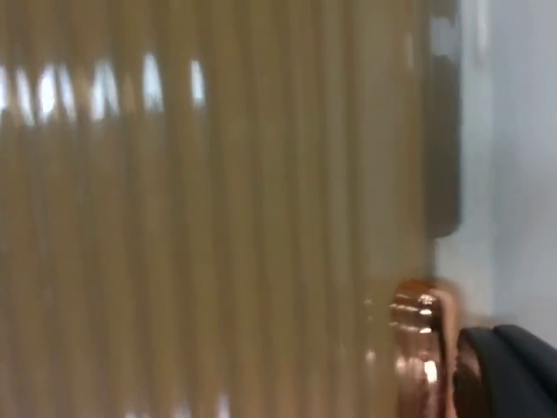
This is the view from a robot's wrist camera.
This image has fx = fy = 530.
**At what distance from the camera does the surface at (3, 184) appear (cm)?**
10.1 cm.

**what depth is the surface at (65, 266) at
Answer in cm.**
10.6 cm.

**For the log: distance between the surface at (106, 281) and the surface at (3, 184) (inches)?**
1.1 in.

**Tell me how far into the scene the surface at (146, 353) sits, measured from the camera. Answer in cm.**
11.3 cm.

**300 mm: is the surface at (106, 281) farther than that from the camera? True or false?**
False.

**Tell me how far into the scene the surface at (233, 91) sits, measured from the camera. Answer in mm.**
116 mm.

